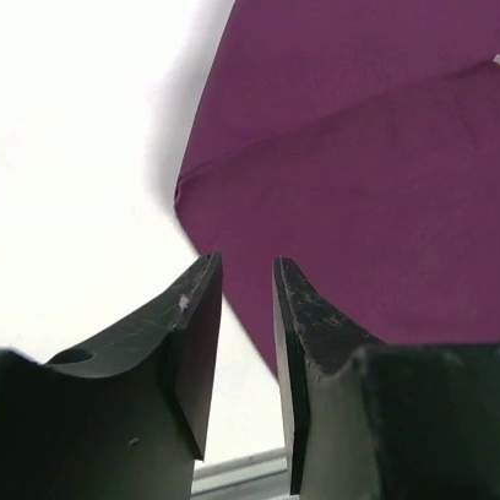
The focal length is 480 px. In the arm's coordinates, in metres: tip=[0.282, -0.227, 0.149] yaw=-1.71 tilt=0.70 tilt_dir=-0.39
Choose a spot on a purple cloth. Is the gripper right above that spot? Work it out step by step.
Purple cloth: pixel (461, 199)
Going straight down, the gripper lands at: (206, 191)
Gap right in the picture ≈ 0.167 m
Gap up in the picture ≈ -0.011 m
Picture right, in the arm's axes = (cos(yaw), sin(yaw)) = (cos(-1.71), sin(-1.71)) = (-0.139, -0.990)
Picture up, in the arm's axes = (-sin(yaw), cos(yaw)) = (0.990, -0.139)
Move = gap right × picture right + gap up × picture up = 0.167 × (-0.139, -0.990) + (-0.011) × (0.990, -0.139) = (-0.034, -0.164) m
Target = tip + move = (0.282, -0.227) + (-0.034, -0.164) = (0.248, -0.391) m
Distance to move = √((-0.034)² + (-0.164)²) = 0.167 m
Lined up (within 0.02 m)? 0.167 ≥ 0.02, so no
